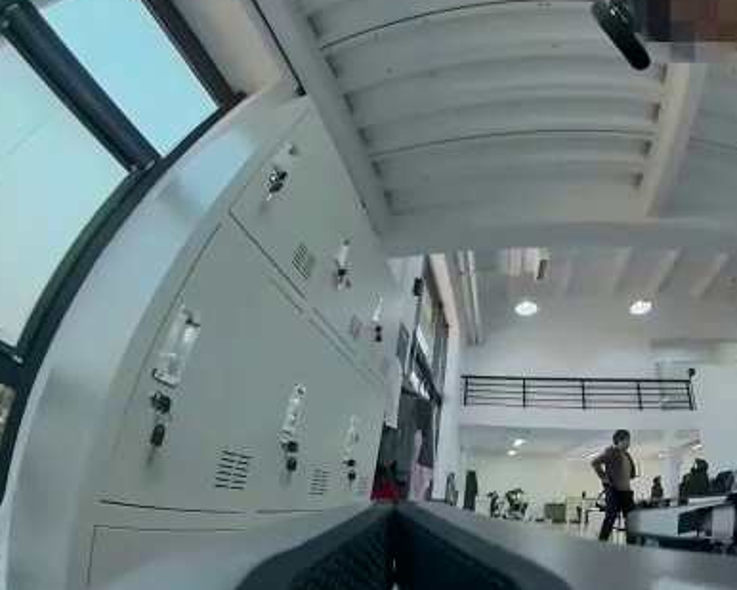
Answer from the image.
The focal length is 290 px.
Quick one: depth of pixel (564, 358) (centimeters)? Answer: 603.1
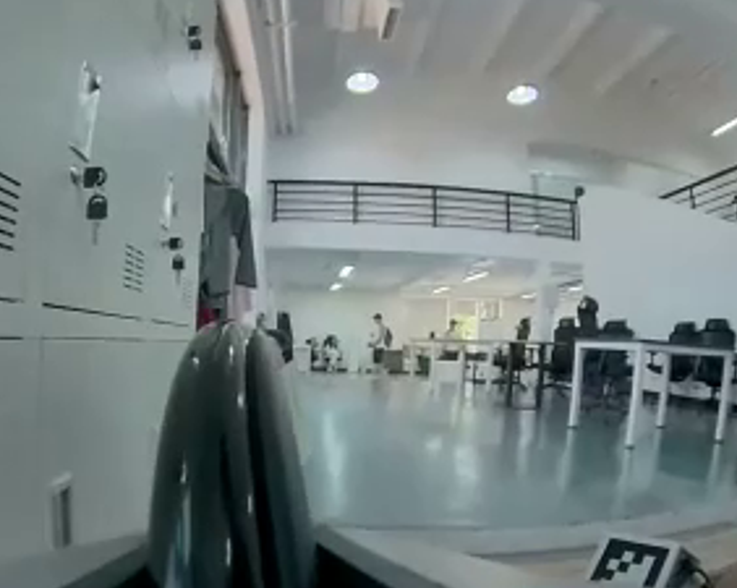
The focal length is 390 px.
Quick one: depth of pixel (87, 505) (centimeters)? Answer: 32.1
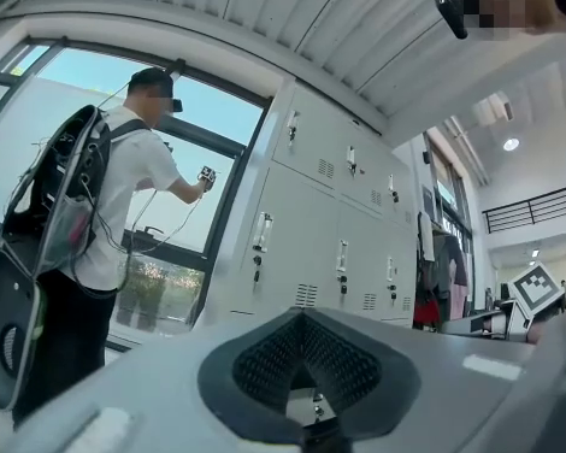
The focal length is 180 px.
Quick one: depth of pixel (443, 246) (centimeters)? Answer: 126.5
